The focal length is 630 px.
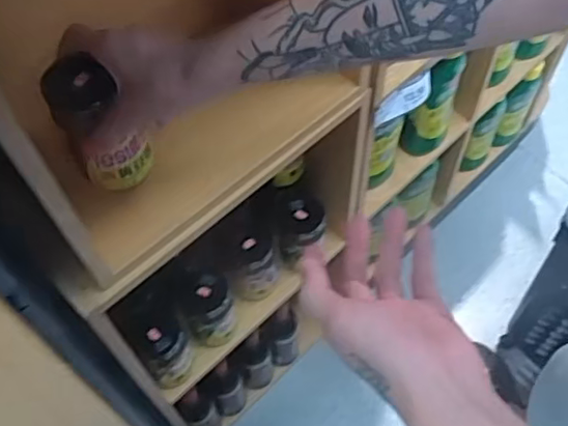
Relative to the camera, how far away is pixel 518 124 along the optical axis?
139.4 cm

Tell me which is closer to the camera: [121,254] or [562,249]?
[121,254]

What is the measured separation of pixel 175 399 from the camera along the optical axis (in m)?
0.902

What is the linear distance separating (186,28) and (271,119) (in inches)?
5.96

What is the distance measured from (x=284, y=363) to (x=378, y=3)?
3.198 ft

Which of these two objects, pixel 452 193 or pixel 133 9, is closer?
pixel 133 9

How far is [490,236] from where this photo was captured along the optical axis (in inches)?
56.00

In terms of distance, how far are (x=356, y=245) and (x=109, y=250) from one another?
0.255 m

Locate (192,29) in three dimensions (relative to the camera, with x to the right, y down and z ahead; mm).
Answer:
(-101, -204, 714)

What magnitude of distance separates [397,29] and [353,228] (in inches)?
5.75

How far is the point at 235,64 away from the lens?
46.1 centimetres

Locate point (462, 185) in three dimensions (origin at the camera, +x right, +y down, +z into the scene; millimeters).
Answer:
(404, -63, 1403)

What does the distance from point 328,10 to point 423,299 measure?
0.196 metres

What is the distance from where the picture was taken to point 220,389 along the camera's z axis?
109.7 cm

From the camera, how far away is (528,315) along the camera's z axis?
3.636 feet

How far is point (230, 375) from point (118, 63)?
0.720 metres

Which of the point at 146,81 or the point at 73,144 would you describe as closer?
the point at 146,81

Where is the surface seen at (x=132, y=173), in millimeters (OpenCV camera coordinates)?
(-140, -37, 602)

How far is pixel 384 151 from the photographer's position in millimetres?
969

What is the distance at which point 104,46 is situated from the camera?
50.8cm

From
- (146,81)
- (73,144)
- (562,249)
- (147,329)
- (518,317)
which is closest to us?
(146,81)

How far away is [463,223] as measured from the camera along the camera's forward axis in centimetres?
144.3

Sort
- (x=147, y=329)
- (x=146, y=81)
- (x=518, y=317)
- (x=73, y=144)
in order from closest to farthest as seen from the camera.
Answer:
(x=146, y=81) < (x=73, y=144) < (x=147, y=329) < (x=518, y=317)
